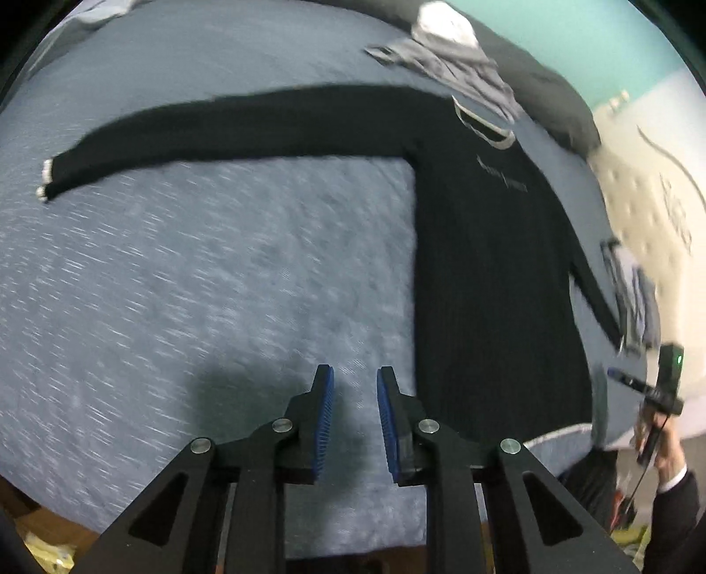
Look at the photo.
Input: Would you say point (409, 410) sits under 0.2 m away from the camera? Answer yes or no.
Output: yes
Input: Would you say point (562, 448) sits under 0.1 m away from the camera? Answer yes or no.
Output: no
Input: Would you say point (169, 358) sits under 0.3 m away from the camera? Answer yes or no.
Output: yes
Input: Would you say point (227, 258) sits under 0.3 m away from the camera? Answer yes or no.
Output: yes
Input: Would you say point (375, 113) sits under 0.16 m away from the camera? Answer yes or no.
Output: no
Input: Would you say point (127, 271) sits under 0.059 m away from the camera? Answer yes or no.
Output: no
